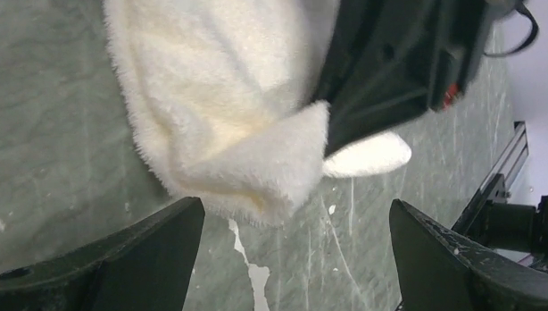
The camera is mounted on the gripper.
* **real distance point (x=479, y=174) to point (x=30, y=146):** 21 in
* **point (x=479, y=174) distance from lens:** 20 in
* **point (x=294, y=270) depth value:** 10 in
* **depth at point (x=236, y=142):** 8 in
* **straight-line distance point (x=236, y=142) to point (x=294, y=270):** 4 in
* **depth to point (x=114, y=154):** 7 in
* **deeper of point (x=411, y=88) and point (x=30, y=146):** Point (x=411, y=88)
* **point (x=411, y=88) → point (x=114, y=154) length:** 6 in
